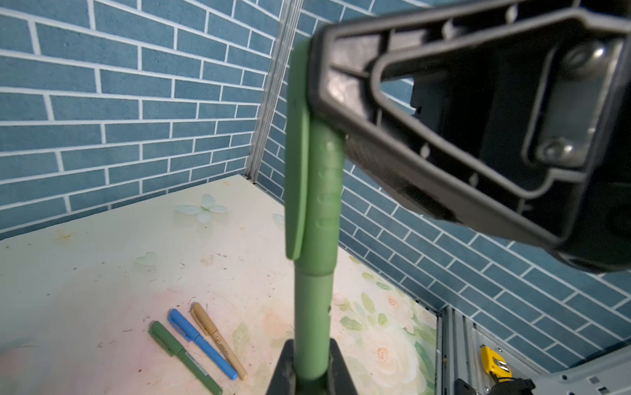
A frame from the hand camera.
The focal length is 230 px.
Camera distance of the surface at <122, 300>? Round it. 34 cm
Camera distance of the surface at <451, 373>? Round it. 46 cm
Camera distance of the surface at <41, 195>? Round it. 36 cm
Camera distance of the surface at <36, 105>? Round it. 31 cm
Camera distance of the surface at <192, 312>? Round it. 36 cm
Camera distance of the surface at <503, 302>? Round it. 58 cm
